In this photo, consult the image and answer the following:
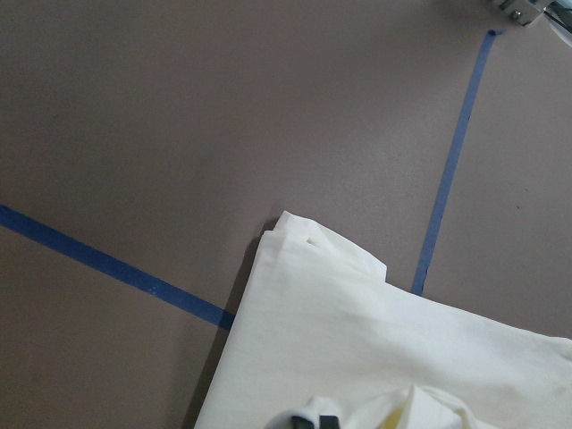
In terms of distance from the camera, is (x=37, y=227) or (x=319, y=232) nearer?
(x=37, y=227)

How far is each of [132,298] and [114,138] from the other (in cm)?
9.8

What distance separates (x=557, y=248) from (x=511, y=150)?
0.306 feet

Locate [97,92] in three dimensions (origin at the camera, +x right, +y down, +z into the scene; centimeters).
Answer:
(-11.7, -7.7, 25.8)

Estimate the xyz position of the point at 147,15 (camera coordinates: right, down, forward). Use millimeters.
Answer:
(-94, -137, 282)

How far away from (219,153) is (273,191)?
0.044m

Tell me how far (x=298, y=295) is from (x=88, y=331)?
0.399 feet

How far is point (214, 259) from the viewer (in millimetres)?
256

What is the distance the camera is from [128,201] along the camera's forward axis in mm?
247

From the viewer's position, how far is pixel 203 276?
9.87 inches

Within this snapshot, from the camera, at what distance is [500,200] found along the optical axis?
1.144ft

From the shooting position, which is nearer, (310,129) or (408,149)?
(310,129)

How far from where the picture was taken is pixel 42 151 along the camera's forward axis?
0.238m

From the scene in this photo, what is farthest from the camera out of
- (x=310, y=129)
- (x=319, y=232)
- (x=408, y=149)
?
(x=408, y=149)

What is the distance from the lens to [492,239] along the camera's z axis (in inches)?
13.18

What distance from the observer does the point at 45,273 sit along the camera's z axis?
0.223m

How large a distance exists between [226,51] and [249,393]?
22.7 cm

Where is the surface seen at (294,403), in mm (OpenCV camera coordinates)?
(5, 111, 246)

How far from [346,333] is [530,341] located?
0.518 feet

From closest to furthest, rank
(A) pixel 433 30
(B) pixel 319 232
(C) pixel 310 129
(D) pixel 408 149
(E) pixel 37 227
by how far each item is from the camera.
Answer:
(E) pixel 37 227 → (B) pixel 319 232 → (C) pixel 310 129 → (D) pixel 408 149 → (A) pixel 433 30

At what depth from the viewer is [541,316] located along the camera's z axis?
1.088ft

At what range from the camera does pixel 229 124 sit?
28.2 centimetres

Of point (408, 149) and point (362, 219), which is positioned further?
point (408, 149)
